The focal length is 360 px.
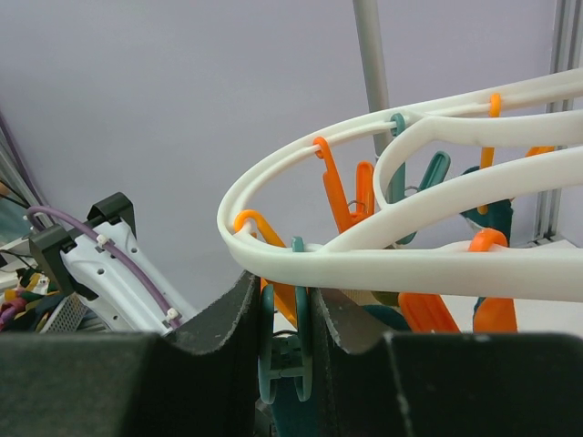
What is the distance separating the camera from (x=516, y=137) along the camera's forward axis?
0.14 metres

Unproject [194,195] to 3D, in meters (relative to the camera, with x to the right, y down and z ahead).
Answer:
(-0.189, -0.048, 0.708)

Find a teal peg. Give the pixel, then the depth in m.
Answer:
(282,364), 0.114 m

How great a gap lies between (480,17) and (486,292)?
0.69 m

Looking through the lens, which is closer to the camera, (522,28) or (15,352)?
(15,352)

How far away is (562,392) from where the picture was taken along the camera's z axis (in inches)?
1.21

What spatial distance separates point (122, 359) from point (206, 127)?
2.144 feet

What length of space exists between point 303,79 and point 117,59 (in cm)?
31.1

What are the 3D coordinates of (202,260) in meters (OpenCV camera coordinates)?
(-0.192, 0.091, 0.785)

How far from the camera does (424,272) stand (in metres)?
0.09

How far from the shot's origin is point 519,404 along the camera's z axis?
30mm

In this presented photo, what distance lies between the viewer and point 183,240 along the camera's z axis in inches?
29.78

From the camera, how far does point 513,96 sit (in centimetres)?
15.2

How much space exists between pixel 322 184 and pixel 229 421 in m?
0.67

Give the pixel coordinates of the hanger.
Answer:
(363,265)

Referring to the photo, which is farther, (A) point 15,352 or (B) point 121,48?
(B) point 121,48

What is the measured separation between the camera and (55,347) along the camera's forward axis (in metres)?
0.03

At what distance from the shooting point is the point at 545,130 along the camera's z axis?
5.22 inches

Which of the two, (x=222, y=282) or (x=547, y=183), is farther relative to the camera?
(x=222, y=282)
